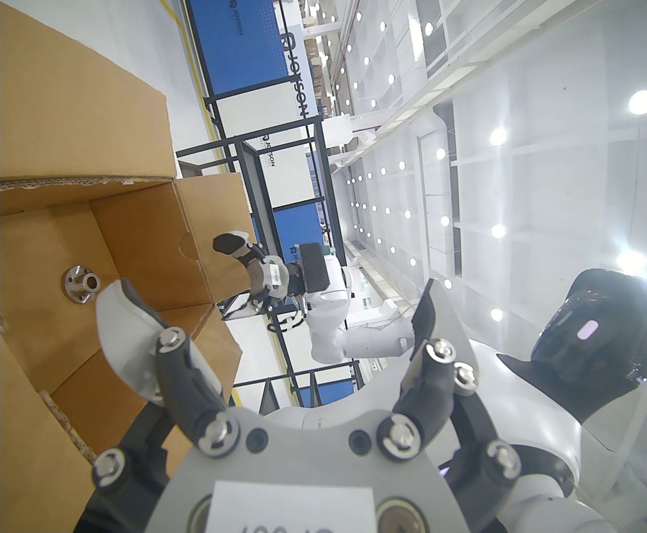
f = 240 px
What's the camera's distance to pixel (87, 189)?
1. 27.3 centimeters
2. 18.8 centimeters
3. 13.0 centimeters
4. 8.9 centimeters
1
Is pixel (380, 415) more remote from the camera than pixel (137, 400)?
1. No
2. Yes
1
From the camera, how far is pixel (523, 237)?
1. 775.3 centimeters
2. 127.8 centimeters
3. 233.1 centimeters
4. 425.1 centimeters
4
